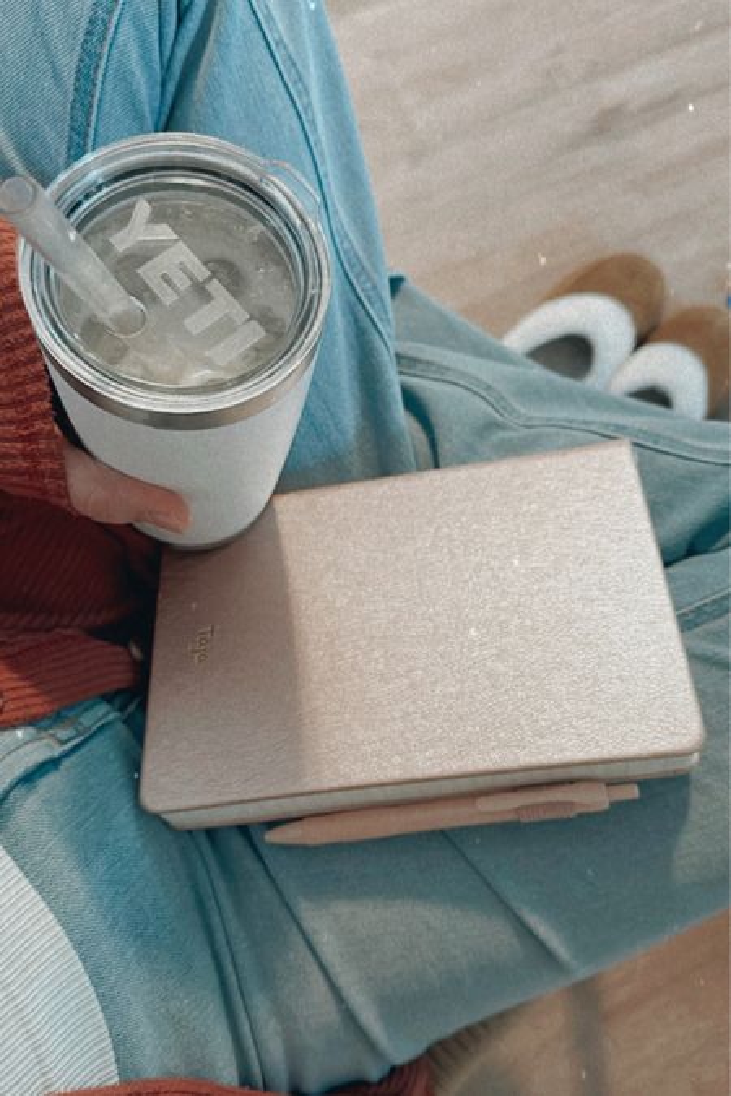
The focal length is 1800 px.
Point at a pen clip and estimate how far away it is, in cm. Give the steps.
Location: (548, 798)
Opposite edges: (475, 802), (609, 794)
Size in pixels = √((609 − 475)² + (802 − 794)²) = 134 px
Real size ≈ 5.3 cm
Depth = focal length × real size ÷ size in pixels = 1800 × 5.3 ÷ 134 = 71.2 cm
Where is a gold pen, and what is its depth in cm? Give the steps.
Location: (454, 814)
Opposite edges: (265, 837), (639, 791)
Size in pixels = √((639 − 265)² + (837 − 791)²) = 377 px
Real size ≈ 15.0 cm
Depth = focal length × real size ÷ size in pixels = 1800 × 15.0 ÷ 377 = 71.6 cm
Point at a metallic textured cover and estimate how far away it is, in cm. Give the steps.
Location: (419, 647)
Opposite edges: (151, 700), (663, 593)
Size in pixels = √((663 − 151)² + (700 − 593)²) = 523 px
Real size ≈ 20.7 cm
Depth = focal length × real size ÷ size in pixels = 1800 × 20.7 ÷ 523 = 71.2 cm
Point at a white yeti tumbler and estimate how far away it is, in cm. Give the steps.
Location: (198, 322)
Opposite edges: (176, 133), (205, 546)
Size in pixels = √((205 − 176)² + (546 − 133)²) = 414 px
Real size ≈ 13.7 cm
Depth = focal length × real size ÷ size in pixels = 1800 × 13.7 ÷ 414 = 59.6 cm
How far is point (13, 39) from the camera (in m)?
0.68
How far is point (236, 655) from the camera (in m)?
0.72
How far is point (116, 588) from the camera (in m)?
0.76
